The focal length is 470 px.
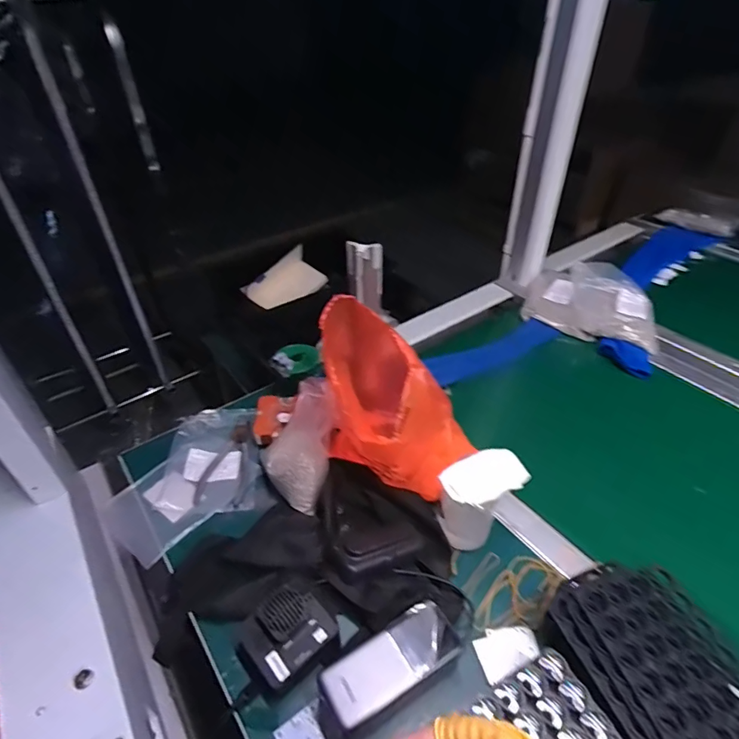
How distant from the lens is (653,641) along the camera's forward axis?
0.42 m

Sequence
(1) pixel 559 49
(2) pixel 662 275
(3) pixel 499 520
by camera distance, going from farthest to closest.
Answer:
(2) pixel 662 275, (1) pixel 559 49, (3) pixel 499 520

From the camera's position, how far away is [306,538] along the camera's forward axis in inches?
21.38

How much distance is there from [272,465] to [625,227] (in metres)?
1.07

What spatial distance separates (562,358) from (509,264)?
272 millimetres

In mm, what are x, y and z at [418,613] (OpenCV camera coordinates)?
(48, 237, 461)

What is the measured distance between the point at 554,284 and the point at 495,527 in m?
0.57

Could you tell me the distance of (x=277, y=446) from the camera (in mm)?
612

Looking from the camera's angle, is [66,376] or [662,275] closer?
[662,275]

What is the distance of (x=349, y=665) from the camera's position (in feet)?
1.41

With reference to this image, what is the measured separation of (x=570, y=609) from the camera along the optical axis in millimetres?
448

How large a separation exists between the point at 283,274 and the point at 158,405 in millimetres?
598

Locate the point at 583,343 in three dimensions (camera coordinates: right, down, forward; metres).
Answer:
(0.383, -0.046, 0.849)

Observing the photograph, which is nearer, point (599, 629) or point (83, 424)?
point (599, 629)

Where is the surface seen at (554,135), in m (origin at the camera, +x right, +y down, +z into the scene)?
(0.318, -0.403, 0.817)

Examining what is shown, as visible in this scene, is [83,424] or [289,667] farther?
[83,424]

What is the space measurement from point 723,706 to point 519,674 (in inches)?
6.18

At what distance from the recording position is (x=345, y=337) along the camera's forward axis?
59.0 cm

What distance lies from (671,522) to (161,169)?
1214 mm

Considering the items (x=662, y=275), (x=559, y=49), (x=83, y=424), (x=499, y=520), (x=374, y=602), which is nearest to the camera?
(x=374, y=602)

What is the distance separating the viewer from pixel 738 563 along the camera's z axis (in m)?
0.59

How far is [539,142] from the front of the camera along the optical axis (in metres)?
0.85

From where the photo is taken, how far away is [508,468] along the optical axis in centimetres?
50.3
